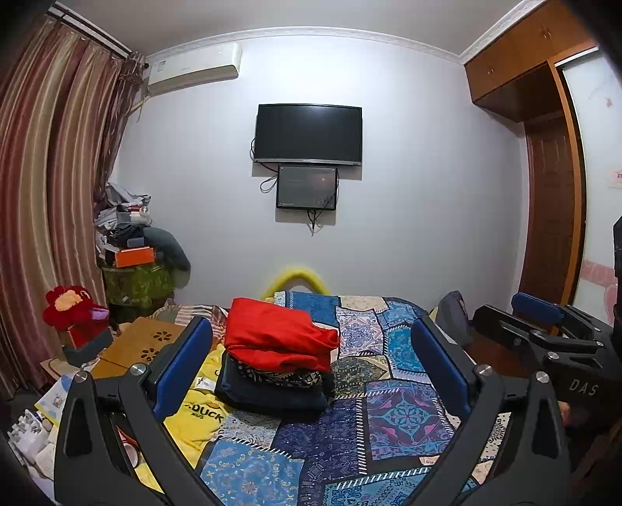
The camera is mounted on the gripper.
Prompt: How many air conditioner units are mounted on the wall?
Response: There is one air conditioner unit on the wall.

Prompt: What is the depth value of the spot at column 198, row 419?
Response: 36.3 cm

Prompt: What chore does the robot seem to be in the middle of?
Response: Folding and stacking clothes

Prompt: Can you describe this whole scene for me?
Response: This is a bedroom seen from between dark gripper arms with blue pads, looking over a bed with a patchwork cover and a pile of folded clothes. A television hangs on the pale wall, with an air conditioner up to its left and brown wooden cabinets on the right. Striped curtains and a cluttered pile of belongings fill the left side.

